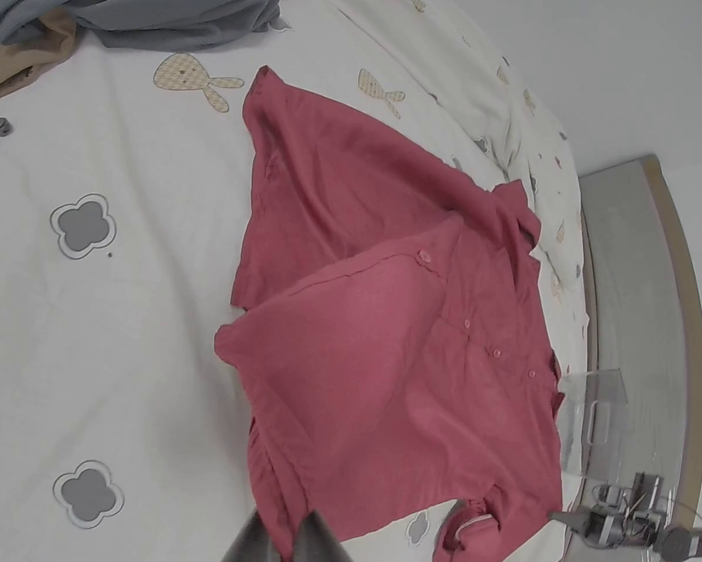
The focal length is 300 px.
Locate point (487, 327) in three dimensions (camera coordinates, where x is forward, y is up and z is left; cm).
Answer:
(40.2, -5.7, -18.6)

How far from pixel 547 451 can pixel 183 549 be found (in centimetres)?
52.4

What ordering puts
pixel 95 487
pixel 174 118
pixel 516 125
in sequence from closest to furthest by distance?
pixel 95 487, pixel 174 118, pixel 516 125

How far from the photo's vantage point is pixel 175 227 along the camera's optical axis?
19.7cm

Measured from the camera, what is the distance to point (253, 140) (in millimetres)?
260

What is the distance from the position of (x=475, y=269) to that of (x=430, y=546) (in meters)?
0.363

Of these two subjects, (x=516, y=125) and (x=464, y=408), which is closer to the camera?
(x=464, y=408)

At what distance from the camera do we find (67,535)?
92 mm

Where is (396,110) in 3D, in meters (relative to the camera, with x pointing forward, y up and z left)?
(0.432, 0.249, -0.073)

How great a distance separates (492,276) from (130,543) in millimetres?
510

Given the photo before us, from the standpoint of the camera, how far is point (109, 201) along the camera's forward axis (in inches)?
6.73

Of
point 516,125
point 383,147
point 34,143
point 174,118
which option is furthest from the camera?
point 516,125

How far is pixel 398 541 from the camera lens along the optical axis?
25.7 centimetres

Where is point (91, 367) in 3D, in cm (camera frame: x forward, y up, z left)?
(13.9, -4.8, 16.0)

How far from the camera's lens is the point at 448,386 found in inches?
12.29

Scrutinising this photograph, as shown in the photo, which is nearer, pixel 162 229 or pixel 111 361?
pixel 111 361

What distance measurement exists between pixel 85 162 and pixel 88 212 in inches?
1.68

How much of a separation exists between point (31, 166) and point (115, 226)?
0.083 metres

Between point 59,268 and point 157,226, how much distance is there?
0.074 metres

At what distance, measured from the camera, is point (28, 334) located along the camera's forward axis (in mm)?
117

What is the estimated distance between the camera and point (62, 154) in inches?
6.08

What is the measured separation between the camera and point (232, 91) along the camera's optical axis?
0.263 m

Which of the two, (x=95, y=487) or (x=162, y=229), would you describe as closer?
(x=95, y=487)
